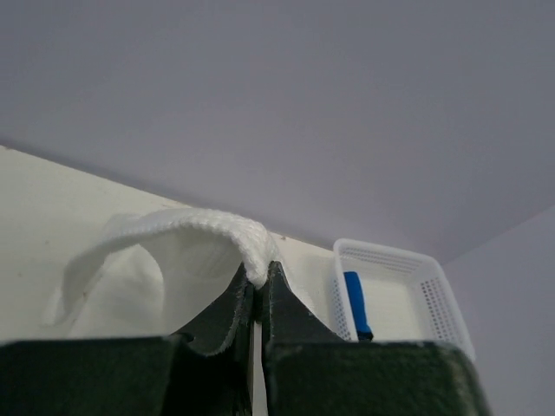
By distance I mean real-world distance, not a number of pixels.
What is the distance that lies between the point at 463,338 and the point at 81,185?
86.7 centimetres

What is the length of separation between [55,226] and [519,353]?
0.959m

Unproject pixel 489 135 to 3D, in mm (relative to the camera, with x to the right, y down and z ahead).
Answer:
(365, -133, 593)

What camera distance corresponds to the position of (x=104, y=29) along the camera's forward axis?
0.448 meters

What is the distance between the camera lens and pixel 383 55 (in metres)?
0.478

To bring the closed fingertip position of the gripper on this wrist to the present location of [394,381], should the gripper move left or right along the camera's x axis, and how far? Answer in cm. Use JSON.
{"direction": "right", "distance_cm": 1.8}

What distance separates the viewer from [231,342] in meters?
0.069

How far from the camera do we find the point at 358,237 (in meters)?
0.837

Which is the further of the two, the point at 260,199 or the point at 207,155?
the point at 260,199

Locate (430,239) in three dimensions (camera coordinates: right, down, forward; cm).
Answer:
(37.3, 7.3, 85.2)

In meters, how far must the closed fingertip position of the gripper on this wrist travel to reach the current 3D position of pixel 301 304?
0.054

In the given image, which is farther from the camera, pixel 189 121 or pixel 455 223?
pixel 455 223

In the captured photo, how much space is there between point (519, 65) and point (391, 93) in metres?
0.184

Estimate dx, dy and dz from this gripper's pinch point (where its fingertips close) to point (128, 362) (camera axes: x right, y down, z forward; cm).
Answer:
(-0.7, -1.0, -11.6)

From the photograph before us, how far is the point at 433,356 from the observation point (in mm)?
33

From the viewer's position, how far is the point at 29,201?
56.4 centimetres

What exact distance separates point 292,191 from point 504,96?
1.309 ft

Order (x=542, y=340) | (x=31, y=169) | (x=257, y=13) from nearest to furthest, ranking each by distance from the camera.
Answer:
(x=257, y=13), (x=31, y=169), (x=542, y=340)

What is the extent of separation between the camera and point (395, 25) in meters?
0.445

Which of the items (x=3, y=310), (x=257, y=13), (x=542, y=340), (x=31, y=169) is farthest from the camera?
(x=542, y=340)

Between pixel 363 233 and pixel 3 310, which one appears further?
pixel 363 233

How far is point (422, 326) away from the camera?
0.843m

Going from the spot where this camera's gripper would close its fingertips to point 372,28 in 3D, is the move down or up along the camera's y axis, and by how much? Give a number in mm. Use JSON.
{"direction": "up", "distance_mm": 268}

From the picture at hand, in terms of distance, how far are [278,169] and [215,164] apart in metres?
0.121

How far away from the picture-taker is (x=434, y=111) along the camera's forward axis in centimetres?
55.1

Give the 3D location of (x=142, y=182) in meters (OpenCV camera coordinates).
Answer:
(-0.283, -0.057, 0.679)

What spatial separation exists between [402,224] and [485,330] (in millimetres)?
332
